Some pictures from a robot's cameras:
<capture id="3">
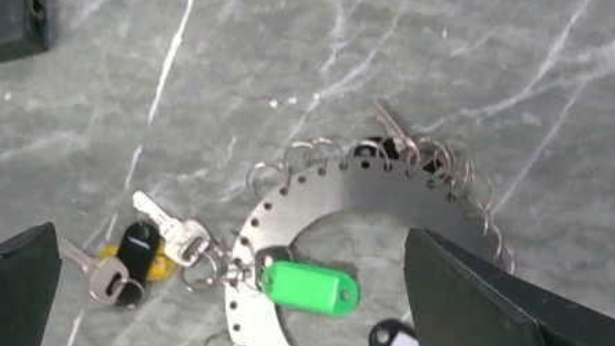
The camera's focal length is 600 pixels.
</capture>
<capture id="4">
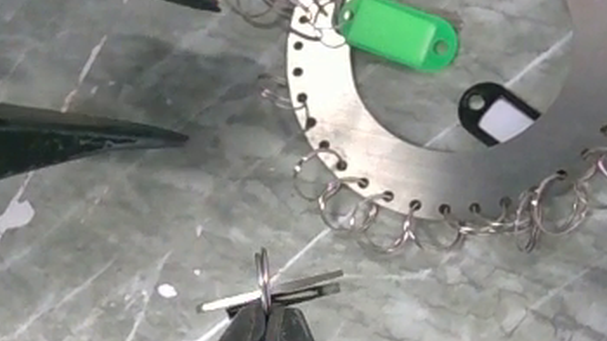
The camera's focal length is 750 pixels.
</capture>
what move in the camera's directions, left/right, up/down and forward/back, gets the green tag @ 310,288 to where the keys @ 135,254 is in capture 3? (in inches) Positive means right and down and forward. [-3.7, -0.5, 1.1]
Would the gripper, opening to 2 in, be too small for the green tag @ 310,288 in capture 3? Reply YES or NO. NO.
